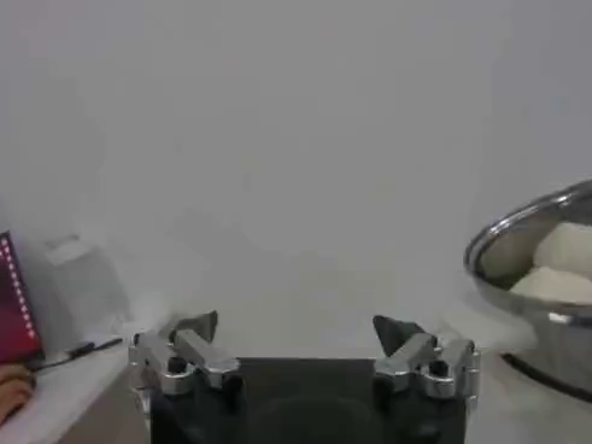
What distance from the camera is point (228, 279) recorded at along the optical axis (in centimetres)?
74.2

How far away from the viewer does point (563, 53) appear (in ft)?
1.93

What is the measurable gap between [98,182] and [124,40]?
0.856ft

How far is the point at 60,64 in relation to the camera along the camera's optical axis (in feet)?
2.30

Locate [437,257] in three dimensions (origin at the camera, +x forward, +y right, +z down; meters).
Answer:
(0.683, 0.238, 0.060)

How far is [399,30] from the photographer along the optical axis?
2.020 ft

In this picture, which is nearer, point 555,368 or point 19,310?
point 555,368

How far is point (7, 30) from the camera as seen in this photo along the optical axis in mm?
699

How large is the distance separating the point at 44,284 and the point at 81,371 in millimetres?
279

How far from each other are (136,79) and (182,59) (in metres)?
0.09

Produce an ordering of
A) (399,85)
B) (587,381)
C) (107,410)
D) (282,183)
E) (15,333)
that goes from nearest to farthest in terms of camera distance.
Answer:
(587,381), (107,410), (399,85), (282,183), (15,333)

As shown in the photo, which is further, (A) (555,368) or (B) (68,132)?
(B) (68,132)

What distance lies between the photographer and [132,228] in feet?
2.45

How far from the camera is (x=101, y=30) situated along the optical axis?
677 millimetres

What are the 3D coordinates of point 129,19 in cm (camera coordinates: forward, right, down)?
(66.7, -28.6, -34.7)

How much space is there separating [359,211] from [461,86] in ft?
0.81

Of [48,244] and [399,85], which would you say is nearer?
[399,85]

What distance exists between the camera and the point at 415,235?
68.1cm

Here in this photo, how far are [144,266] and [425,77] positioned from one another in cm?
59.9

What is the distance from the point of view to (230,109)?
677 millimetres

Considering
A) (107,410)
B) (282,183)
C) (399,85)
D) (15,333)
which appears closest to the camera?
(107,410)

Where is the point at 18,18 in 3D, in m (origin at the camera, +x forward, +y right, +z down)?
(0.691, -0.502, -0.368)

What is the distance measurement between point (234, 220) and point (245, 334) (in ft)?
0.74
